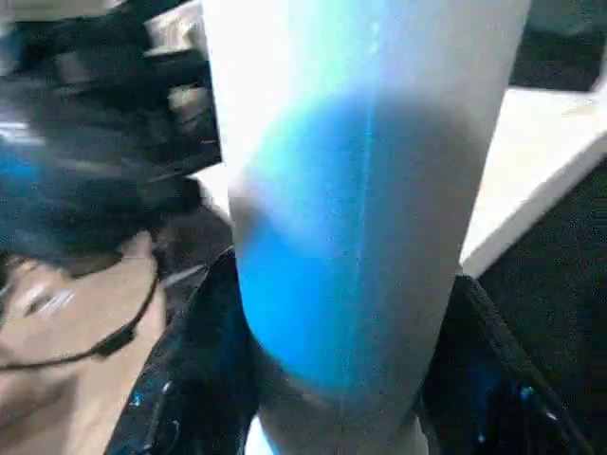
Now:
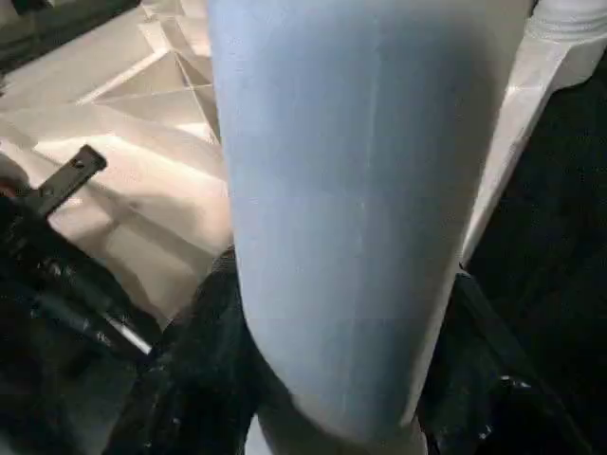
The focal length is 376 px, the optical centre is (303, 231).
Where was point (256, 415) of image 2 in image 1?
on the gripper
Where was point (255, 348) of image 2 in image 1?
on the gripper
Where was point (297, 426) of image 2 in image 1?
on the gripper
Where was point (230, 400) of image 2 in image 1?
on the gripper
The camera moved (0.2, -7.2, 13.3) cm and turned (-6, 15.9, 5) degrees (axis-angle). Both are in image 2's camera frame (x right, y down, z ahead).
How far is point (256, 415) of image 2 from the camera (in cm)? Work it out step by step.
In image 1: it moves with the camera, so can't triangulate
Depth by eye ≈ 7.7 cm
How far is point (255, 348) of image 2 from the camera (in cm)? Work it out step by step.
In image 1: it moves with the camera, so can't triangulate
Depth by eye ≈ 6.7 cm
